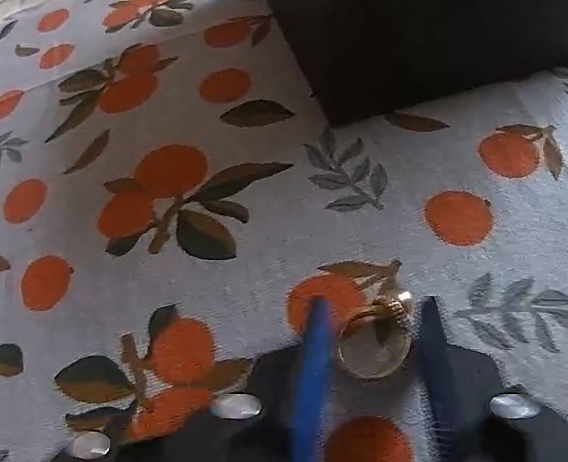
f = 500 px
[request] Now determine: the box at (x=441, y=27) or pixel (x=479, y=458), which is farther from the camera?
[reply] Farther: the box at (x=441, y=27)
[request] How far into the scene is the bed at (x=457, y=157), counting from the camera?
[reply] Somewhere near 157 mm.
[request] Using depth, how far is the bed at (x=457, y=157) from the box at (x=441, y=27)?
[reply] My estimate is 44 mm.
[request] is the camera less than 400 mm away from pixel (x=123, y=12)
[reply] yep
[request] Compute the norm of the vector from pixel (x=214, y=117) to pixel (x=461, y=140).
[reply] The distance is about 91 mm.
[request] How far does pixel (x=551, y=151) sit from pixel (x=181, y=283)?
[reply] My estimate is 130 mm.
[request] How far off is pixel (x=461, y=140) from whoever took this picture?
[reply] That's 161 mm.
